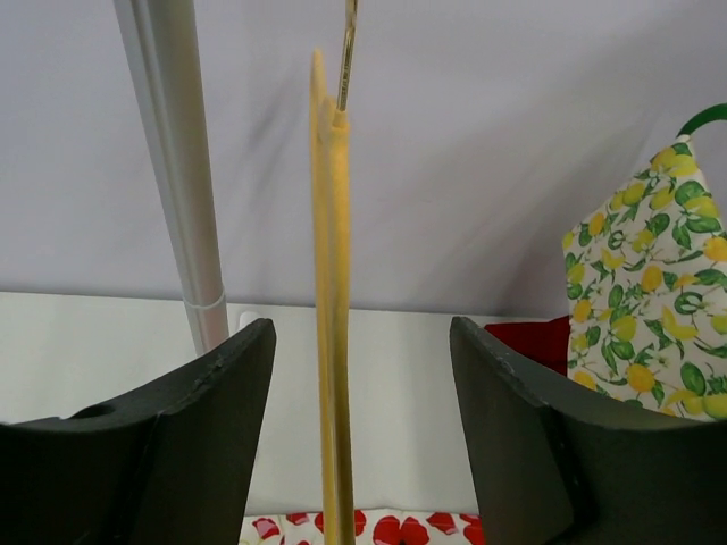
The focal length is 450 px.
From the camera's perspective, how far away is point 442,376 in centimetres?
61.4

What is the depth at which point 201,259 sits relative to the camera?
18.9 cm

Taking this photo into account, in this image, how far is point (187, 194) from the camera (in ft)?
0.525

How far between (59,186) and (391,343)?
0.438 m

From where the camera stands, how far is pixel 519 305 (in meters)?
0.667

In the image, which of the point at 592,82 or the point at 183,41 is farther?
the point at 592,82

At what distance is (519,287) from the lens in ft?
2.054

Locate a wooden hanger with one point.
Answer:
(333, 341)

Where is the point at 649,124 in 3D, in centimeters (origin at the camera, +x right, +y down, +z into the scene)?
(26.3, -14.1, 41.1)

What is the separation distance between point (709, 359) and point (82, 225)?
1.928ft

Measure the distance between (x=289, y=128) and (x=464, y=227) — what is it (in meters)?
0.233

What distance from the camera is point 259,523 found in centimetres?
46.9

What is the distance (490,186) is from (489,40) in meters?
0.160

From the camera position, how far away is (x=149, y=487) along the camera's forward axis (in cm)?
6.4

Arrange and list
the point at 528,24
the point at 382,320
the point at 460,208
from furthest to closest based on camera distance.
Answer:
the point at 382,320 > the point at 460,208 > the point at 528,24

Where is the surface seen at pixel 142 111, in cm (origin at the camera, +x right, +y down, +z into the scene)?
(-7.0, -5.1, 13.6)

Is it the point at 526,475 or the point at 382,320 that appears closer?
the point at 526,475

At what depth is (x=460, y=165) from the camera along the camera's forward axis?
0.440 m
